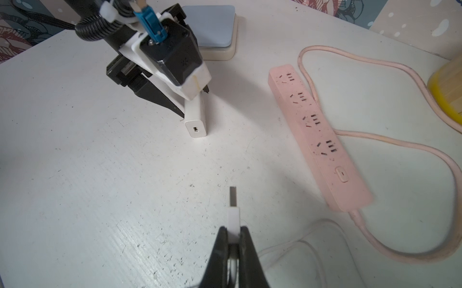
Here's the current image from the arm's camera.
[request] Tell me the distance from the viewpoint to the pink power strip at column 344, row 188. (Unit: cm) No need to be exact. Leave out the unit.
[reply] 20
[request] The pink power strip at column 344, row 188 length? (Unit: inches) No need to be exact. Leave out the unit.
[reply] 9
